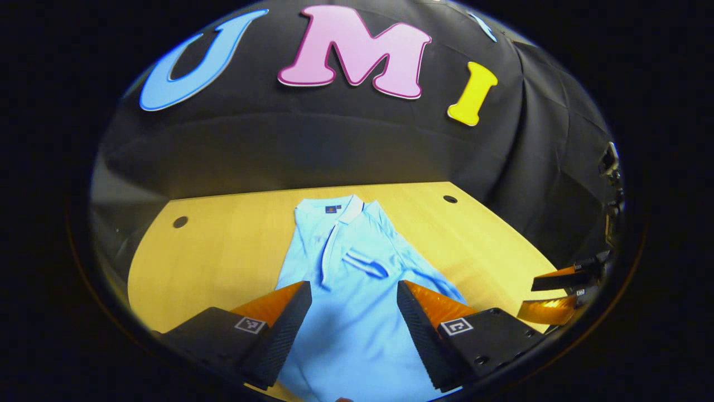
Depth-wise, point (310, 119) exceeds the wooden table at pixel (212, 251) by 0.09m.
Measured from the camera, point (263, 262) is 0.25m away.
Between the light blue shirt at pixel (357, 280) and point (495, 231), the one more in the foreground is the light blue shirt at pixel (357, 280).
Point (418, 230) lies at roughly 0.37m from the camera.
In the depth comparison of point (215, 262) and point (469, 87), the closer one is point (215, 262).
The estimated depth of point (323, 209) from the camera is 0.40m.
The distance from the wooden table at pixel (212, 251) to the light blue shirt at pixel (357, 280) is 0.27m.
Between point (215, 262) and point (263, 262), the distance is 0.10m.
